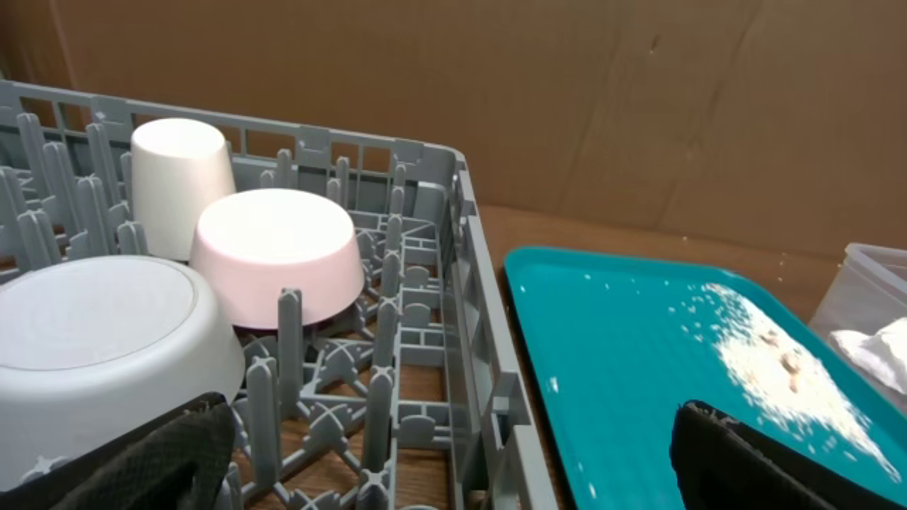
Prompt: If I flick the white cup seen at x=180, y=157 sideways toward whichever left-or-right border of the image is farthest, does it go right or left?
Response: right

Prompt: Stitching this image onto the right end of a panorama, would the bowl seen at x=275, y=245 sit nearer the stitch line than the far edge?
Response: yes

